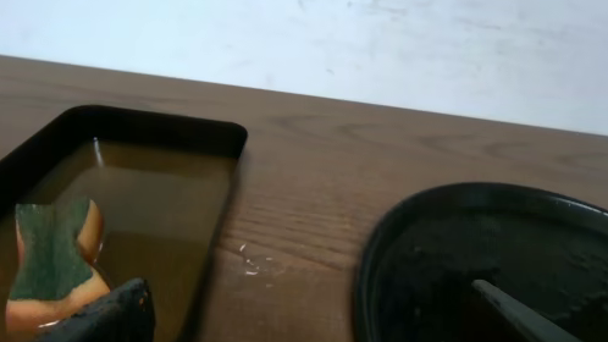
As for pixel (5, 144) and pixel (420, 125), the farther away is pixel (420, 125).
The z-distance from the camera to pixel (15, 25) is 583 mm.
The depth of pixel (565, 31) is 540 mm.
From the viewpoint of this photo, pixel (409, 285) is 312 mm away.
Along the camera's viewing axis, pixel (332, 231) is 362 mm out.
